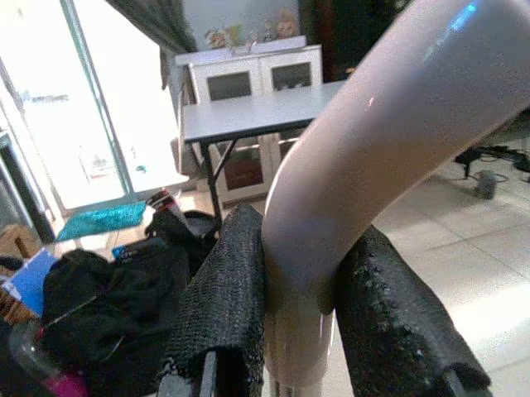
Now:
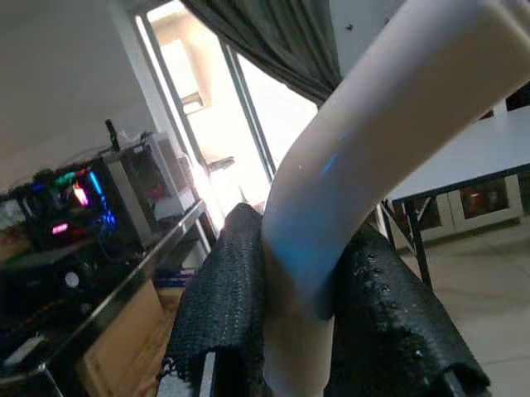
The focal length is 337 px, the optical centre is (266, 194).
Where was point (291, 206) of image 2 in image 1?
moved
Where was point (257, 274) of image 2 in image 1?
on the gripper
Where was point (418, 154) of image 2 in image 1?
on the gripper
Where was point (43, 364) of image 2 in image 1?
out of view
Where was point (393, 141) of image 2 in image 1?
on the gripper
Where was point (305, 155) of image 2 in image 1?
moved
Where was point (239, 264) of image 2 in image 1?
on the gripper
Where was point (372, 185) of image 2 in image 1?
on the gripper
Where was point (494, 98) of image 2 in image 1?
on the gripper
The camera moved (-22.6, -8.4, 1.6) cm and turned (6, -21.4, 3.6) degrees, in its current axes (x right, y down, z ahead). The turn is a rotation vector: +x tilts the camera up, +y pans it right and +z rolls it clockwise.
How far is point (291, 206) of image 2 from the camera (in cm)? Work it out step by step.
In image 1: it moved, so can't triangulate
Estimated depth ≈ 6.8 cm
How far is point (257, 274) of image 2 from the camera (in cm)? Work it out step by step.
In image 1: it moves with the camera, so can't triangulate
Estimated depth ≈ 6.2 cm
